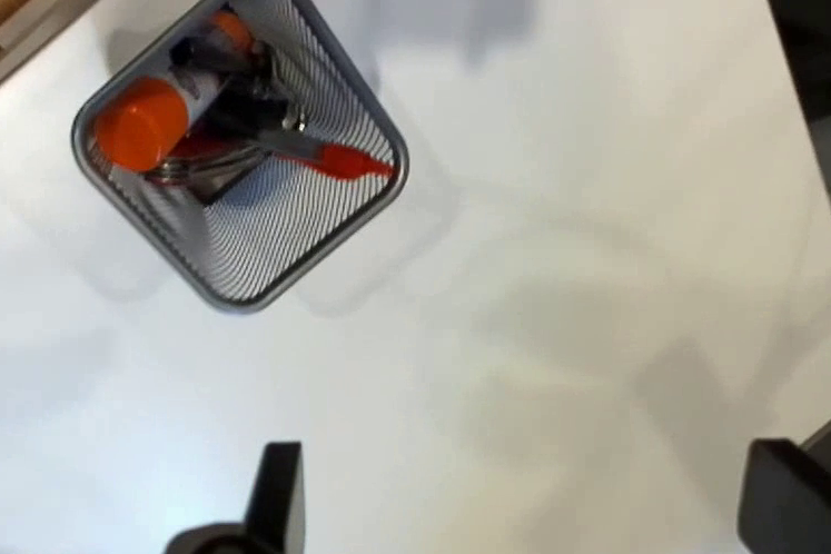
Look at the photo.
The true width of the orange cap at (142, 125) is 2.5cm.
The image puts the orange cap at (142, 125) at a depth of 28.8cm.
